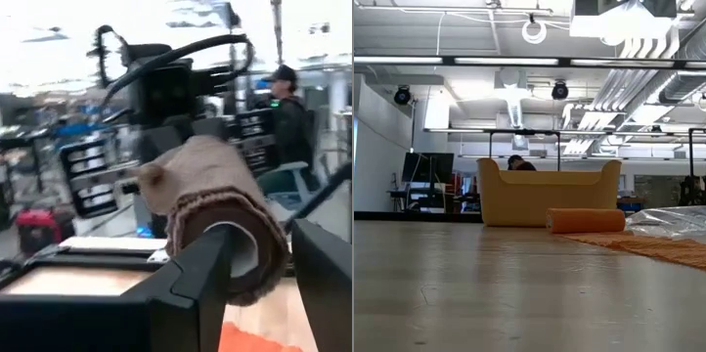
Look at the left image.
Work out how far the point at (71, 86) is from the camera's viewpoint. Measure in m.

4.955

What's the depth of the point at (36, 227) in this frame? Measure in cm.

288.1

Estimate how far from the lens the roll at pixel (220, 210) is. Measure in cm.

10.2

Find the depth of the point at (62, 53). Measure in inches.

189.5

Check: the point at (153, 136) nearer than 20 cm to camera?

No

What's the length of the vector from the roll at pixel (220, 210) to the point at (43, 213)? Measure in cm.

300.0

